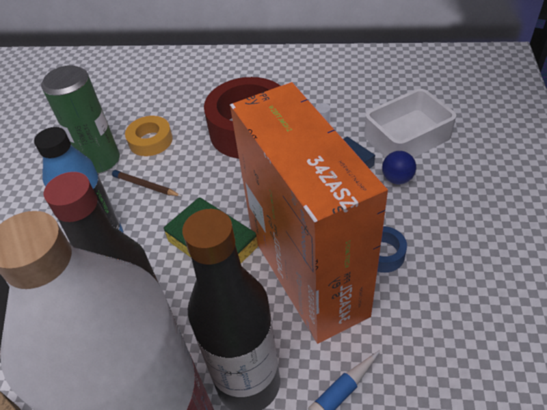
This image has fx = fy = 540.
- Is the bottle located at column 230, row 316 or is the ball located at column 398, row 167 the farther one from the camera?
= ball
- Is the tray located at column 409, row 122 or is the spot at column 310, row 272 the farther one from the camera?
= tray located at column 409, row 122
- Is the spot at column 224, row 309 or is the spot at column 298, row 1 the farther one from the camera?
= spot at column 298, row 1
- Is the spot at column 16, row 272 or is the spot at column 18, row 401 the farther one from the camera?
= spot at column 18, row 401
- Is the spot at column 18, row 291 or is the spot at column 318, row 320 the farther one from the camera?
= spot at column 318, row 320
